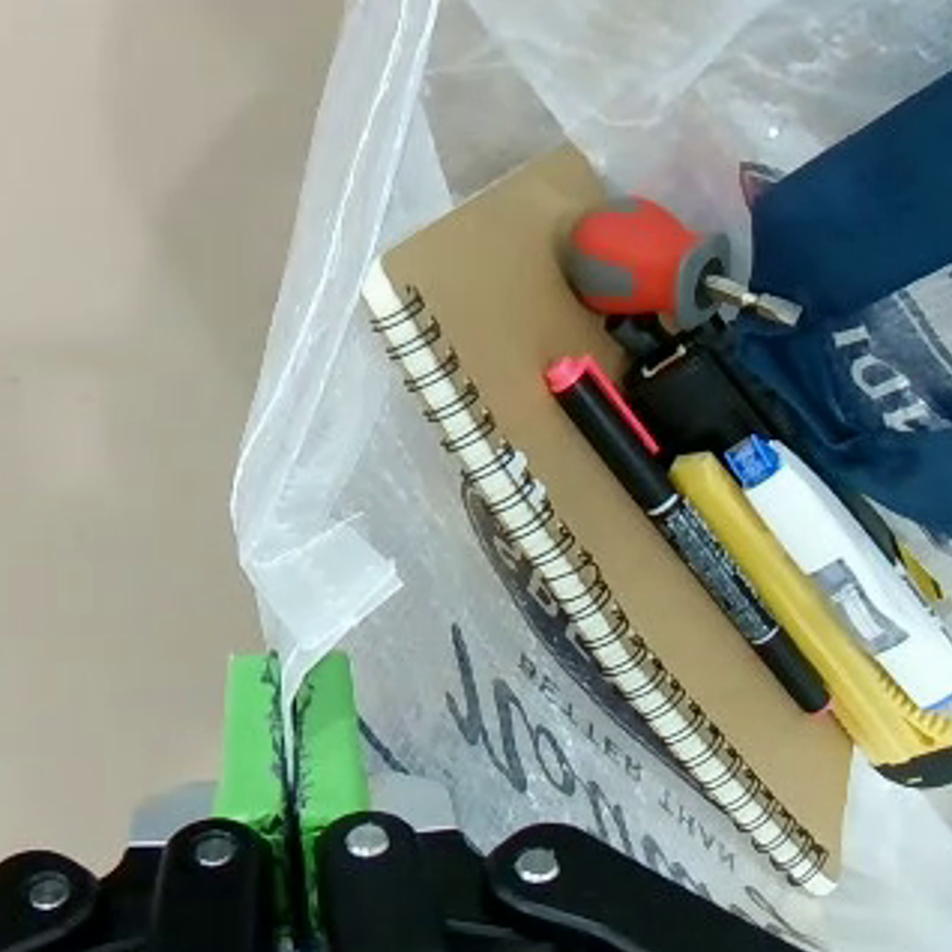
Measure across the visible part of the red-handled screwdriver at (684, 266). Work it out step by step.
Physical span ≈ 2.5 cm
Edge pixels: (671, 326), (693, 232)
Apparent span = √((693 - 671)² + (326 - 232)²) = 97 px
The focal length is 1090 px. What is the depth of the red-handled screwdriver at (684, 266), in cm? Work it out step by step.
Depth = focal length · physical span / apparent span = 1090 · 2.5 / 97 = 28.1 cm
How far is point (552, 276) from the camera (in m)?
0.275
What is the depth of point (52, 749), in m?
0.348
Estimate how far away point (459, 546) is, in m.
0.233
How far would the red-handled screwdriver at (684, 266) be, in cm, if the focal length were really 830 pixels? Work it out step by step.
Depth = focal length · physical span / apparent span = 830 · 2.5 / 97 = 21.4 cm
